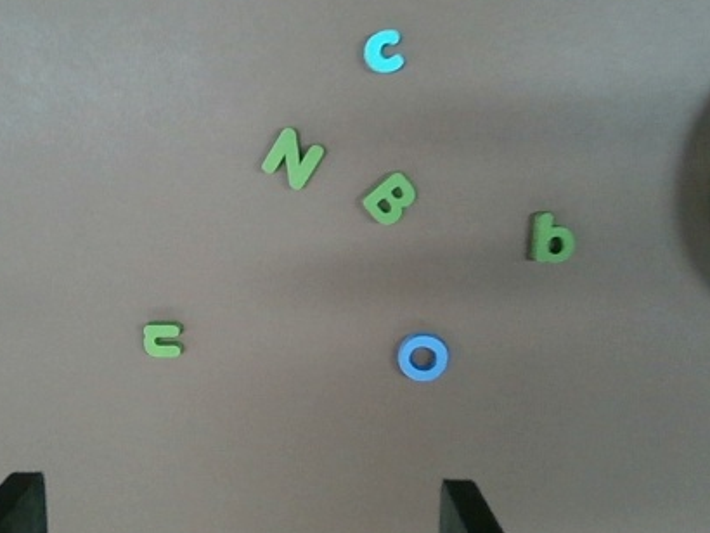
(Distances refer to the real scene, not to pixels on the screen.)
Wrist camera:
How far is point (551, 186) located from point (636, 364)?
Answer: About 142 mm apart.
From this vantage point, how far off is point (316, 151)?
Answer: Point (316, 151) sits about 423 mm away.
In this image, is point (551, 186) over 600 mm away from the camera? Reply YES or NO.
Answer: NO
